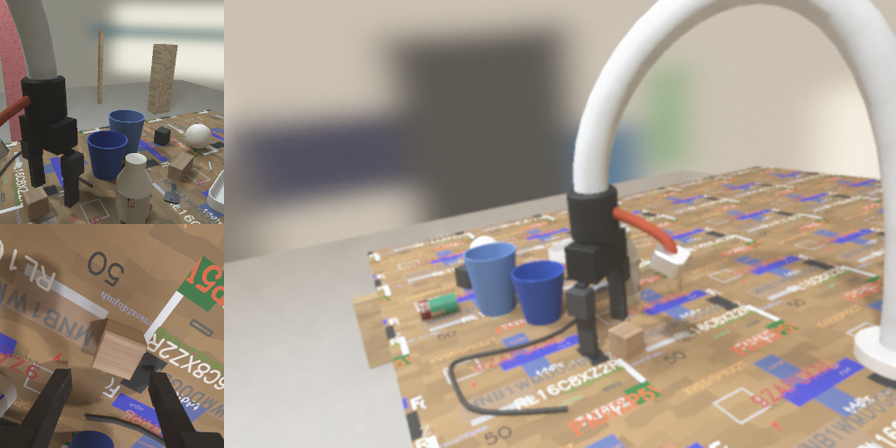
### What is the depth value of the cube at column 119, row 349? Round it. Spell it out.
Eleven centimetres

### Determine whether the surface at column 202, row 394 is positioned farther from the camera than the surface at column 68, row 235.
Yes

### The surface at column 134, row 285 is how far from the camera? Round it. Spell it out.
Twelve centimetres

